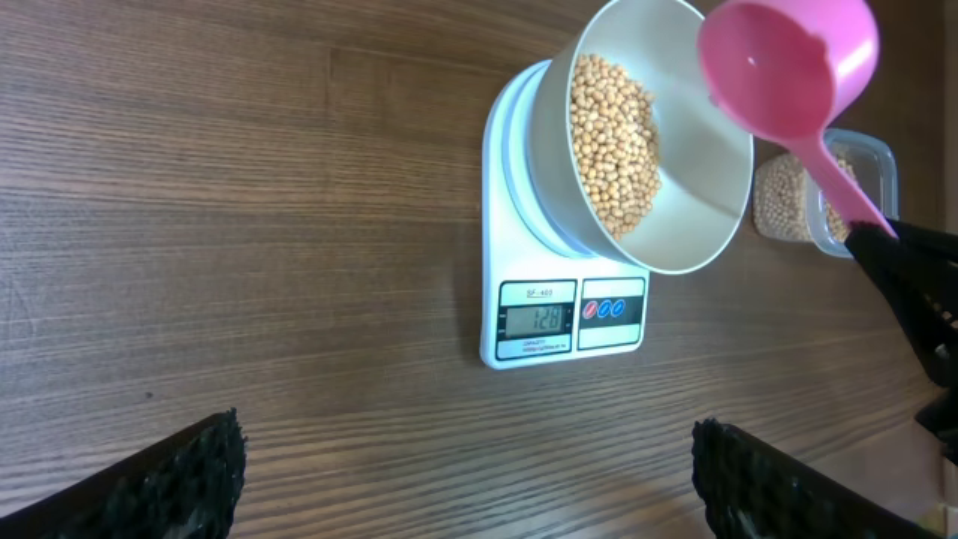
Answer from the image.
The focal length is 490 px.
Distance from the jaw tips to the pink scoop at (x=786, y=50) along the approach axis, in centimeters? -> approx. 15.6 centimeters
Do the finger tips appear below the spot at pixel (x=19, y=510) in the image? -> no
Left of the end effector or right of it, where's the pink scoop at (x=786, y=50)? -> right
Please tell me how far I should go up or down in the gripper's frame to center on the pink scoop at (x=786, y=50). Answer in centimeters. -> up by 6.7 centimeters
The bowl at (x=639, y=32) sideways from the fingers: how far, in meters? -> right by 0.104 meters
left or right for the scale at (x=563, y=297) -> right
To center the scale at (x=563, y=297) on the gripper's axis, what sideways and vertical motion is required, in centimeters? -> right by 6.0 centimeters and down by 9.9 centimeters
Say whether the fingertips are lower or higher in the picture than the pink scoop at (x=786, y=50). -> lower
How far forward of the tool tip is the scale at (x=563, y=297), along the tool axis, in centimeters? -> approx. 23.6 centimeters
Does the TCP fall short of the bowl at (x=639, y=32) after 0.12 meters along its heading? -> yes
